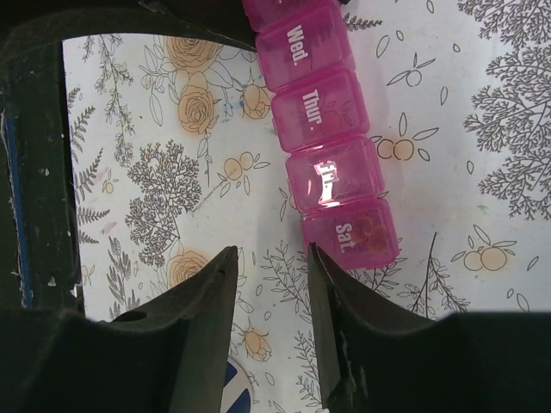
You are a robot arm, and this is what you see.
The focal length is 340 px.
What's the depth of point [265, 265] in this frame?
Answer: 19 cm
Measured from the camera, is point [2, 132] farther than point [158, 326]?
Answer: yes
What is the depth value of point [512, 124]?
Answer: 14 cm
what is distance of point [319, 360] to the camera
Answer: 11 cm
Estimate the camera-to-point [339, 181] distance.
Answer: 15 cm
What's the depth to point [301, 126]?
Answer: 15 cm
